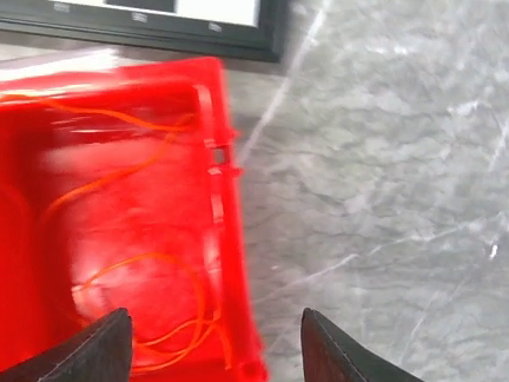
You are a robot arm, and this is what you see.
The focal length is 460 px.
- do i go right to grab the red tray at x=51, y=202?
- No.
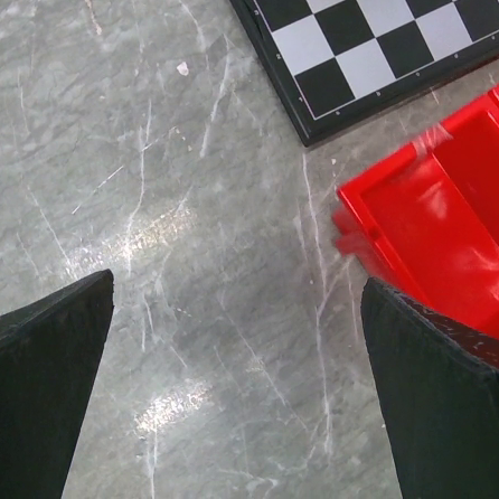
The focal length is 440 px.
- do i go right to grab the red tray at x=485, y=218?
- Yes.
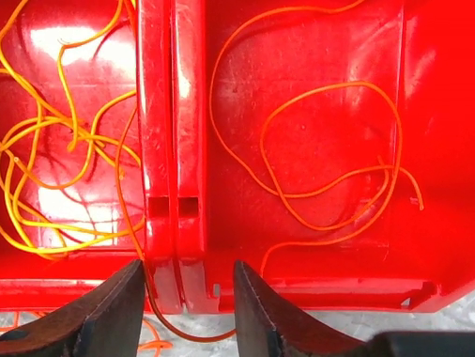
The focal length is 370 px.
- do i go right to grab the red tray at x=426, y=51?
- Yes.
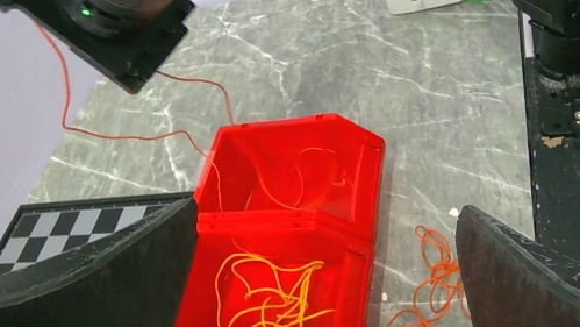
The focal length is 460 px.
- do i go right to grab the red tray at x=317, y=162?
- No.
